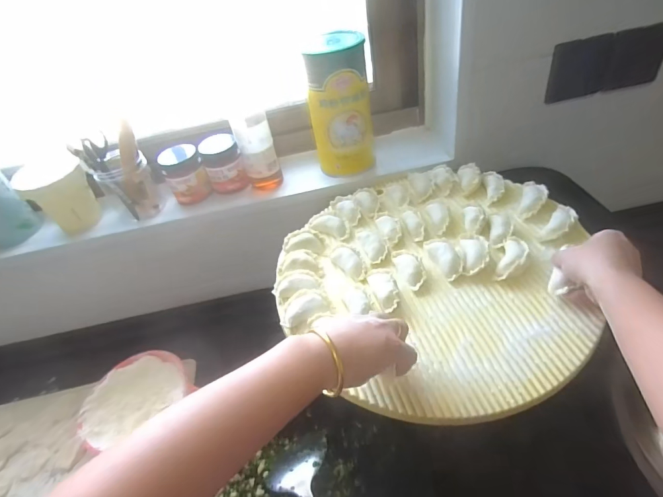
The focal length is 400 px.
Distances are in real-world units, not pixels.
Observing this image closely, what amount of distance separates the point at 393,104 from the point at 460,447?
0.580m

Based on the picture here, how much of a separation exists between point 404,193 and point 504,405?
335mm

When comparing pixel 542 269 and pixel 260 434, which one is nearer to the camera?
pixel 260 434

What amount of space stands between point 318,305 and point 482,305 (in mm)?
193

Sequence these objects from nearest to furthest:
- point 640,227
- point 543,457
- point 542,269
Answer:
point 542,269, point 543,457, point 640,227

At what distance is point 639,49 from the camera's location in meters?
0.591

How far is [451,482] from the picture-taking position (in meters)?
0.558

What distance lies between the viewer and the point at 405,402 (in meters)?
0.406

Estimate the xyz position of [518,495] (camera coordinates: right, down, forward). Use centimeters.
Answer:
(25.1, 33.0, 53.9)

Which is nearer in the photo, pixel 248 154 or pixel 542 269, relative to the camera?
pixel 542 269

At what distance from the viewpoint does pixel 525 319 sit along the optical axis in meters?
0.446

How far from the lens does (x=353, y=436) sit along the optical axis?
0.552 m

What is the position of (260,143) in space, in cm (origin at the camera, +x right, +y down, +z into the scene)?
(-11.5, -17.1, 65.6)

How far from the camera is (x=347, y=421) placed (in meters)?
0.554

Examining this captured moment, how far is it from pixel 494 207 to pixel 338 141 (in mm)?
257

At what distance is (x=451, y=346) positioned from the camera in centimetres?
44.0

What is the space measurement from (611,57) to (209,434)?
28.41 inches

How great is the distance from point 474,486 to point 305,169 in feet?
1.853

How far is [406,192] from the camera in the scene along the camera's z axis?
0.618 meters

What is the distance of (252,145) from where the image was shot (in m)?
0.653

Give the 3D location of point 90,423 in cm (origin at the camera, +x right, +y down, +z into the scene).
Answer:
(-36.7, 26.6, 61.4)

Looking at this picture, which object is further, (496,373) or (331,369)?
(496,373)

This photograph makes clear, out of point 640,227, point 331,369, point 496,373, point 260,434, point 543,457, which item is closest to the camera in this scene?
point 260,434
